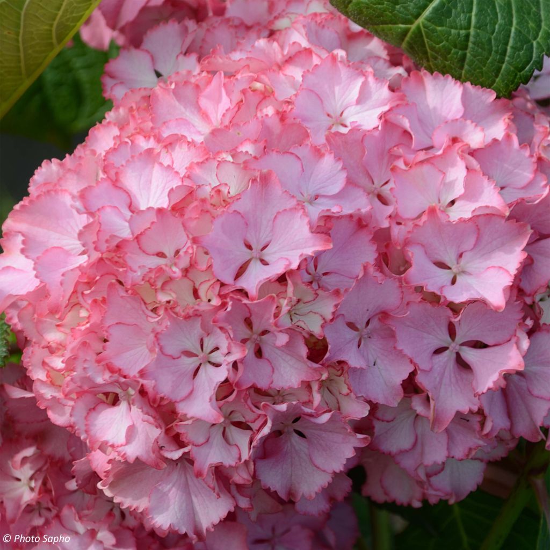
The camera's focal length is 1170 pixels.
Query: The length of the pale pink floret at (x=370, y=339) is what? In centimetres, please. Just the number.
Result: 4.3
